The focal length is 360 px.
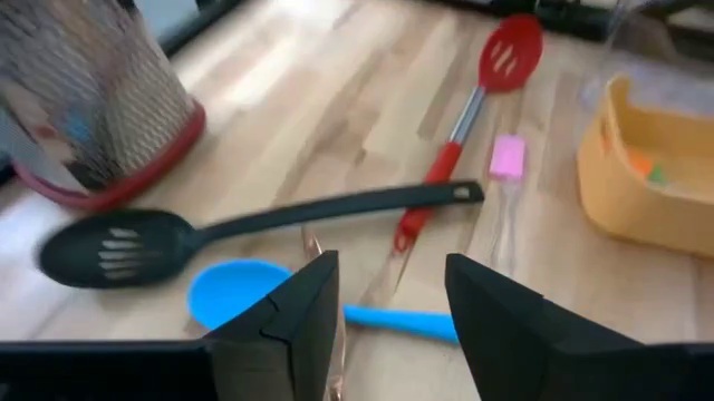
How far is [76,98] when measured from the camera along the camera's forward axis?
0.867 feet

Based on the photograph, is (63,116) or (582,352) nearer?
(582,352)

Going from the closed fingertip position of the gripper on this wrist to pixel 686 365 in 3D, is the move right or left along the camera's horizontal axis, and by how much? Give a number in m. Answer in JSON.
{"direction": "right", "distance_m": 0.023}

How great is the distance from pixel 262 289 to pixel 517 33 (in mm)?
446

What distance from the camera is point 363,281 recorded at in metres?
0.33

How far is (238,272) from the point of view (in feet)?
0.98

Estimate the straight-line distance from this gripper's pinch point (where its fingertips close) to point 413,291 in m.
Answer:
0.23

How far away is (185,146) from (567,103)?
490 mm

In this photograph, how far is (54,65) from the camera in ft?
0.80

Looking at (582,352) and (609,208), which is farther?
(609,208)

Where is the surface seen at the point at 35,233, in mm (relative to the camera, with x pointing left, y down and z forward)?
(313, 29, 344)

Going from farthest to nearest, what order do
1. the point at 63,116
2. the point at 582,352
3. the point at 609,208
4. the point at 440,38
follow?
1. the point at 440,38
2. the point at 609,208
3. the point at 63,116
4. the point at 582,352

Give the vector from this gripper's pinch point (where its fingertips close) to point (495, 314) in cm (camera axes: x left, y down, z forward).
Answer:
(-1.8, 0.4, -3.5)

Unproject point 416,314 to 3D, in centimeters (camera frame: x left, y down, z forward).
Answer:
(-4.6, 9.1, 29.6)

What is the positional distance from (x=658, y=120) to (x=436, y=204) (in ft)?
0.89

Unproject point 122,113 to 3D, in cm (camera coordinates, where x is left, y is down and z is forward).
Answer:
(19.7, -7.5, 29.7)

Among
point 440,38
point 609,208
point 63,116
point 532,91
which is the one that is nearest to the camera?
point 63,116

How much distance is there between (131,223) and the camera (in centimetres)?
32.3

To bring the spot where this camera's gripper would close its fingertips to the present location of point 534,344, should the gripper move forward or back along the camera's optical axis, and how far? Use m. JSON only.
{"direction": "back", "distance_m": 0.048}

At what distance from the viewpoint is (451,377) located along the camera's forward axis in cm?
29.5

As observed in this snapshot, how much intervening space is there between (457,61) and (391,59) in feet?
0.36

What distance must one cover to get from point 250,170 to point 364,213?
156 millimetres

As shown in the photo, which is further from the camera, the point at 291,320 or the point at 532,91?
the point at 532,91

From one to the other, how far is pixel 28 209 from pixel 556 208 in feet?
1.78

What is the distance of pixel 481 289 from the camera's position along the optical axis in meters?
0.08

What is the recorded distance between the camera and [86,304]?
0.31m

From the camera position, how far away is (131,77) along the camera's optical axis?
29.4cm
